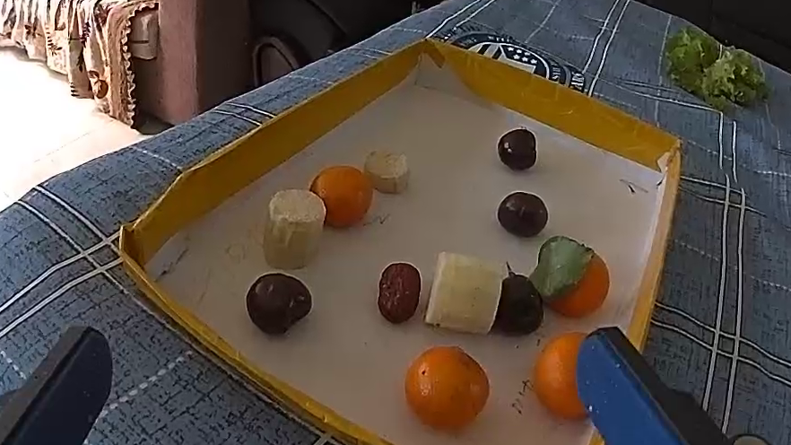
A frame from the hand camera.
Which edge of the image, left or right, should be trimmed inward to remove the dark cherry at <281, 300> while keeping the orange at <445, 385>? Answer: Left
If the dark cherry at <281, 300> were nudged slightly leftward in the image, would it get farther sideways from the orange at <445, 385>? Answer: Yes
